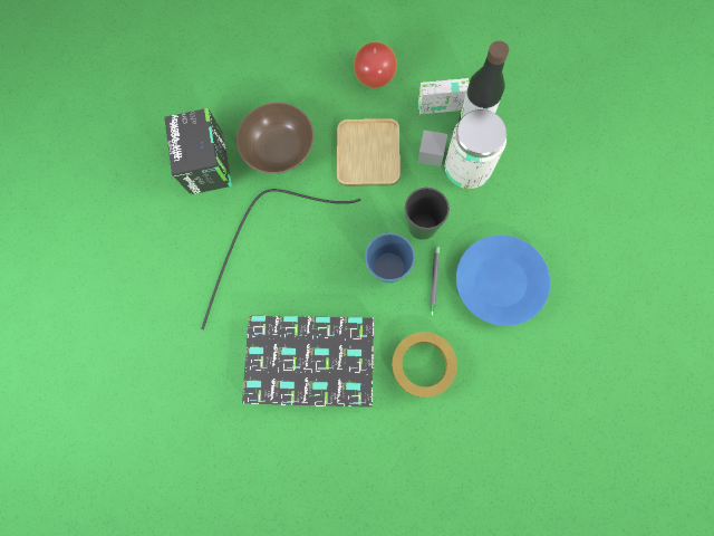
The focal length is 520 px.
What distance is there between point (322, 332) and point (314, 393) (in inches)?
4.07

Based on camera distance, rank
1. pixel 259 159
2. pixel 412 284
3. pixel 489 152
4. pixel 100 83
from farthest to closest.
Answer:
1. pixel 100 83
2. pixel 259 159
3. pixel 412 284
4. pixel 489 152

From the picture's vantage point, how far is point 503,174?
0.992 m

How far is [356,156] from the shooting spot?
1.011 m

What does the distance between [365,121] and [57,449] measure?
80.9cm

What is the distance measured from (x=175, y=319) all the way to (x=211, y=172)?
27.4 cm

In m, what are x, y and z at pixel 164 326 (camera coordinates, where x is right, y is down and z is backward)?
(-0.348, 0.106, -0.950)

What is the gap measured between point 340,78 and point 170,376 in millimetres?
659

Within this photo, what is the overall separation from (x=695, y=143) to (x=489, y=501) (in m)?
0.759

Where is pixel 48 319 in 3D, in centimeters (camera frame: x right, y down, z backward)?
(-56.6, 9.5, -96.2)

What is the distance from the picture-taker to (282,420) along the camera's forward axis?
0.901 metres

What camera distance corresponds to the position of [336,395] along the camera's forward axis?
2.869ft

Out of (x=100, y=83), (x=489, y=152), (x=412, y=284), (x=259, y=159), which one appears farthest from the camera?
(x=100, y=83)

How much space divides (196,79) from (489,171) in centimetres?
61.6

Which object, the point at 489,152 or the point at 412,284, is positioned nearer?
the point at 489,152

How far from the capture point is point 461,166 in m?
0.911

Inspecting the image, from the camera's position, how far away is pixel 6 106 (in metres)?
1.075

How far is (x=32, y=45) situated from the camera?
1108 millimetres

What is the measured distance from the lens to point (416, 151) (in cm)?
101.1

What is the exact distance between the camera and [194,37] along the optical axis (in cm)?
109.5

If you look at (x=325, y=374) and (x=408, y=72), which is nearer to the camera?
(x=325, y=374)

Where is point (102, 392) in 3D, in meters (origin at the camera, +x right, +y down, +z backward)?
(-0.450, 0.220, -0.926)

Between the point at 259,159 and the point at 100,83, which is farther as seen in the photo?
the point at 100,83
